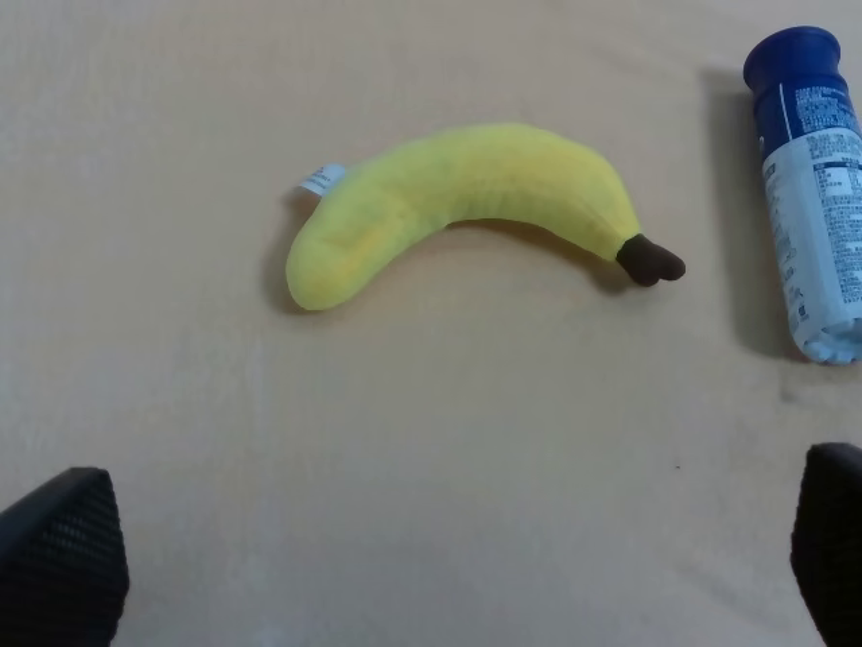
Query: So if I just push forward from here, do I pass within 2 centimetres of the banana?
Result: no
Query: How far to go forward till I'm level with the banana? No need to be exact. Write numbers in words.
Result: twenty-eight centimetres
